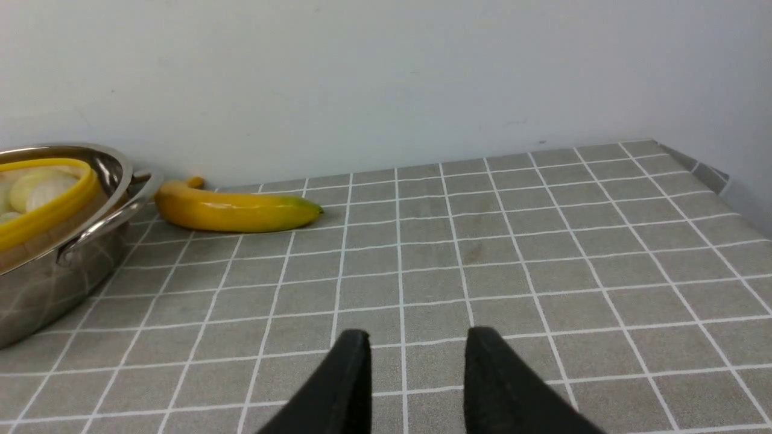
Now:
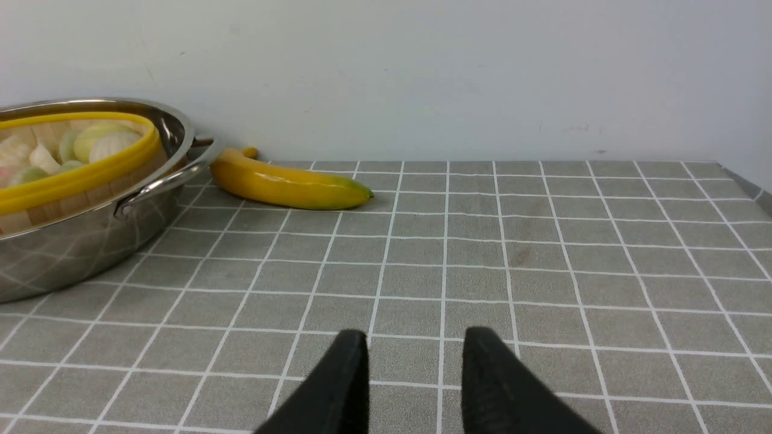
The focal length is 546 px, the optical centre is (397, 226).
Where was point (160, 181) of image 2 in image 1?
[101, 222]
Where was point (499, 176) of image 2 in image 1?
[446, 177]
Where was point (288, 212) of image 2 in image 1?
[240, 238]
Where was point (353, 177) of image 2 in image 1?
[303, 195]
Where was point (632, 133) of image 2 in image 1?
[569, 121]
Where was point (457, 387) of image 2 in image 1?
[421, 390]
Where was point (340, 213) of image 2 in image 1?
[292, 233]
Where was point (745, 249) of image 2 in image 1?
[686, 220]
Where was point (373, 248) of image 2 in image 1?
[328, 263]
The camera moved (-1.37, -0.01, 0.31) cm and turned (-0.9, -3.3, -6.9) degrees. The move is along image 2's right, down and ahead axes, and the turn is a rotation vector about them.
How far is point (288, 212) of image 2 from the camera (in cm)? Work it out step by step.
In image 1: (240, 238)
Lens distortion: small
Without the rotation = (240, 238) rotated by (0.9, 3.3, 6.9) degrees = (274, 213)
Parallax in x = 274 - 288 = -14 px
Pixels from centre = 274 - 397 = -123 px
Depth = (focal length × move right - pixels from centre × move ahead) / parallax = (546 × (-1.37) - (-123) × 0.31) / (-14) = (-748.02 - (-38.13)) / (-14) = -709.89 / (-14) = 50.7 cm
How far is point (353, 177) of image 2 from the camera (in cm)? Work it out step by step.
In image 1: (303, 195)
Lens distortion: small
Without the rotation = (303, 195) rotated by (0.9, 3.3, 6.9) degrees = (340, 178)
Parallax in x = 340 - 353 = -13 px
Pixels from centre = 340 - 397 = -57 px
Depth = (focal length × move right - pixels from centre × move ahead) / parallax = (546 × (-1.37) - (-57) × 0.31) / (-13) = (-748.02 - (-17.67)) / (-13) = -730.35 / (-13) = 56.2 cm
